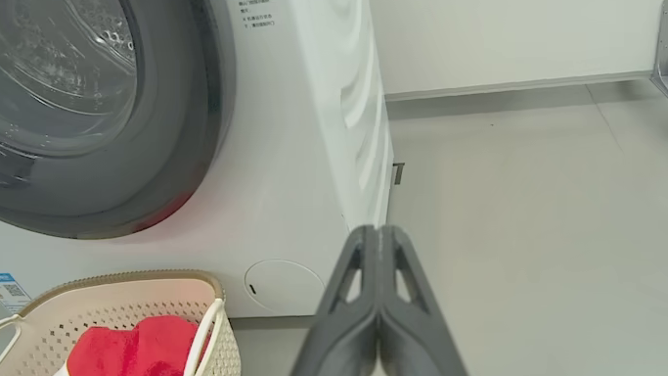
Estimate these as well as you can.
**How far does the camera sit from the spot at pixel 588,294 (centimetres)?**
About 59.5 cm.

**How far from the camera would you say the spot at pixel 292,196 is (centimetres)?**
About 50.6 cm.

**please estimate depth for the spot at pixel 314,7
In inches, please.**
About 18.0 in.

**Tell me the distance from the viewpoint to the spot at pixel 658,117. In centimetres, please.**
About 89.9 cm.

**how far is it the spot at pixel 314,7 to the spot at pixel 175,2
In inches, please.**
About 5.5 in.

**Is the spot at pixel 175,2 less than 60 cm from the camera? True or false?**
True.

